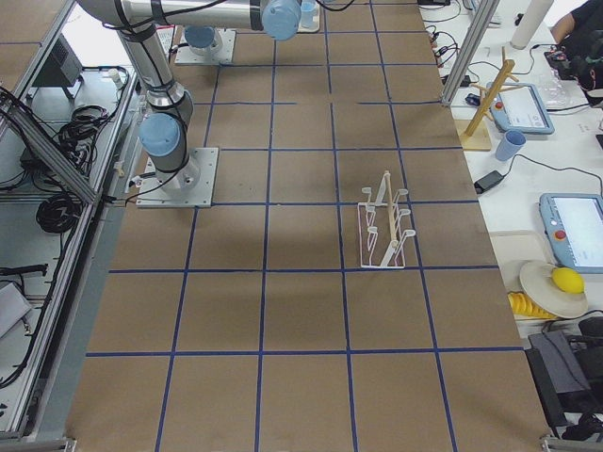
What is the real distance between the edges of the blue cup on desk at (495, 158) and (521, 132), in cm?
12.5
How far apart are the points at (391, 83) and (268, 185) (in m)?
0.73
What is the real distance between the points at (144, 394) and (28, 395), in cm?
103.7
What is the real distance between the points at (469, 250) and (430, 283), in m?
0.18
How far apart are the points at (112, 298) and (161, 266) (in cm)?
16.2
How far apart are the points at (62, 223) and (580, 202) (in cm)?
238.6
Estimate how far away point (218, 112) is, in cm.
139.4
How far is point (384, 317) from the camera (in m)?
0.99
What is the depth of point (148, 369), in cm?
92.7
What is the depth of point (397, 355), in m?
0.94
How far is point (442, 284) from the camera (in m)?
1.03
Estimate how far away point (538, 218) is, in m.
1.23
